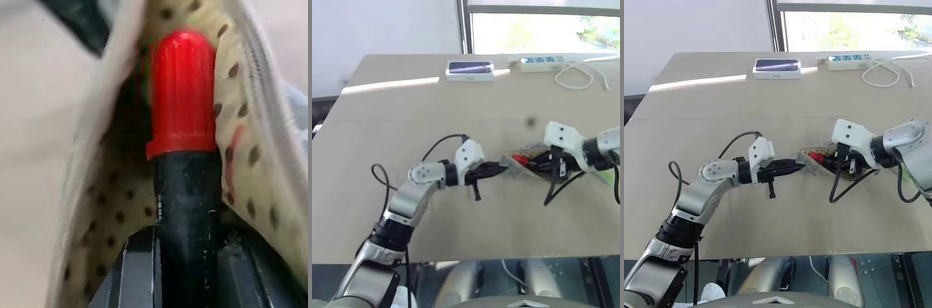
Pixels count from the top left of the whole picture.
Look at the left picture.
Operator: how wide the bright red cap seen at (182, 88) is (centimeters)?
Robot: 1.6 centimeters
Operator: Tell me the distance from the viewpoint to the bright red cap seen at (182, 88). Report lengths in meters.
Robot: 0.088 meters
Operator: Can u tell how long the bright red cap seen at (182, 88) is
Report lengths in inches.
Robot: 1.2 inches
